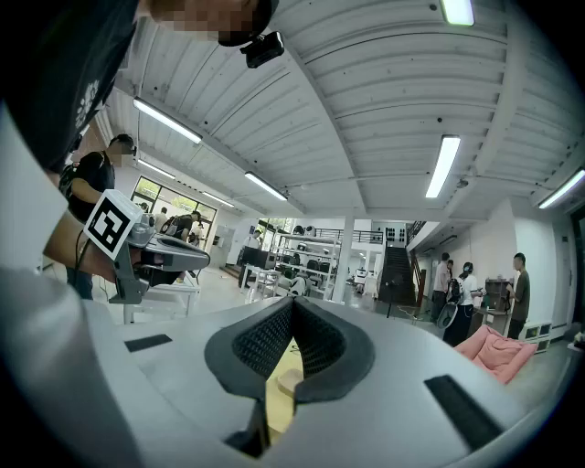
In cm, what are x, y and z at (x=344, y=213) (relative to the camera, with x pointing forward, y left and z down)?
(389.2, -151.8, -51.3)

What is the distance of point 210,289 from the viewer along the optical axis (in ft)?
10.301

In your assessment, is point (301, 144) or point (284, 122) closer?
point (284, 122)

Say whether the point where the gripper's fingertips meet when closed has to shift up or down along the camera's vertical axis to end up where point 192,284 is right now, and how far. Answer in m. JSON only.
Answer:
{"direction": "down", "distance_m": 0.425}

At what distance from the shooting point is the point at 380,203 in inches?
124.30

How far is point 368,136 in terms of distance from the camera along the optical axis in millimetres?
1532

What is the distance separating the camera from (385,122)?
124.1cm

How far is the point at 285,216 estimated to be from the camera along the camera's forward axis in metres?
5.132

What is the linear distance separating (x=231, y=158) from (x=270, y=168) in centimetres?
84.8

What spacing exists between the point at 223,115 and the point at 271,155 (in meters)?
1.107

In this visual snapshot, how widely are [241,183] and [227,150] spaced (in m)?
1.561

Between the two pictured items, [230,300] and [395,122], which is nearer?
[395,122]

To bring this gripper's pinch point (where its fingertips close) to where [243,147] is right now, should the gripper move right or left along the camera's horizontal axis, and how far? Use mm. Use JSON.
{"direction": "left", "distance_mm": 925}

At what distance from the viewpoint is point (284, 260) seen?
4.135m

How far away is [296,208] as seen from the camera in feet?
14.624

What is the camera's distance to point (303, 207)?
15.173 ft

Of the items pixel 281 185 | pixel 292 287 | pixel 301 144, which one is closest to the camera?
pixel 301 144

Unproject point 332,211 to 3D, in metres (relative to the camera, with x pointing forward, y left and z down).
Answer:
(4.158, -1.234, -0.598)

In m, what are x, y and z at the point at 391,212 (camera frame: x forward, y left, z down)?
(3.159, -2.605, -0.483)

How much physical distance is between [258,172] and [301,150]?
1322 mm

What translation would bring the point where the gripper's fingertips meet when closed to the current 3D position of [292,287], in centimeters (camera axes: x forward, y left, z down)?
(292.8, -2.1, 124.6)

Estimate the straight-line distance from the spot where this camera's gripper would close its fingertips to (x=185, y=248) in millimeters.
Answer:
216

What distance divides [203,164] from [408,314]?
6606 millimetres

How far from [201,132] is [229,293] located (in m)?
3.650

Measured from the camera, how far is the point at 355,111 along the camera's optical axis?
4.068 ft

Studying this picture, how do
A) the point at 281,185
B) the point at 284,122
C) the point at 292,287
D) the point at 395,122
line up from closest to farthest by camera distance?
the point at 395,122 → the point at 284,122 → the point at 292,287 → the point at 281,185

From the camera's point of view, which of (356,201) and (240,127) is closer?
(240,127)
